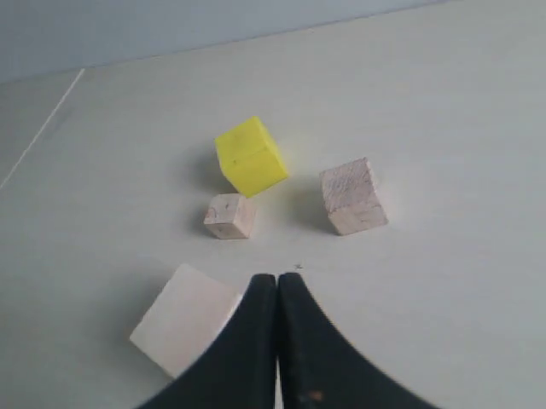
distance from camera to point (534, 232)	14 in
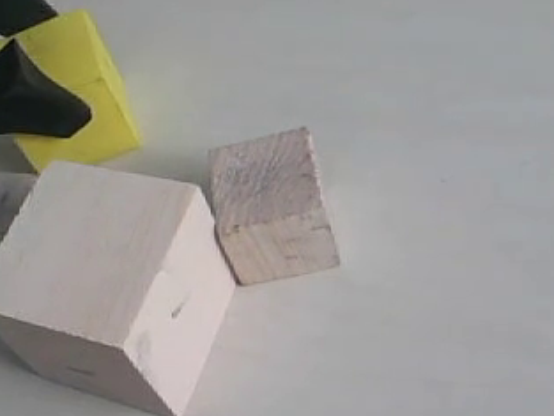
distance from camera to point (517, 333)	15 in
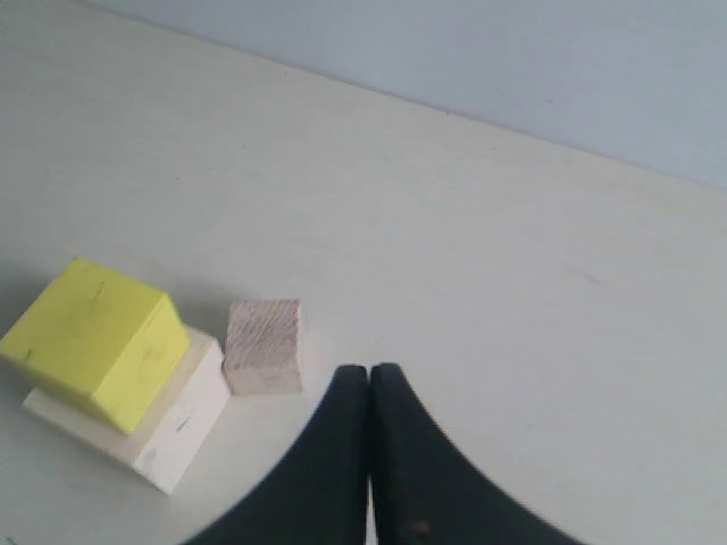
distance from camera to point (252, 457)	15 in
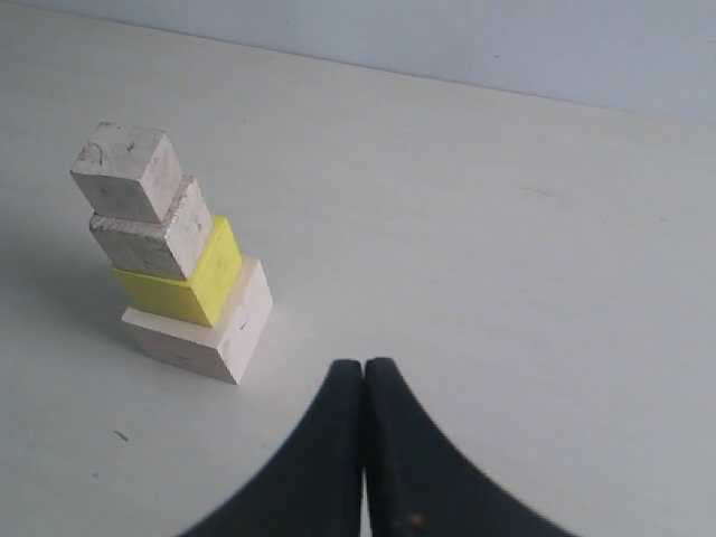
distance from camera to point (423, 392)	18 in
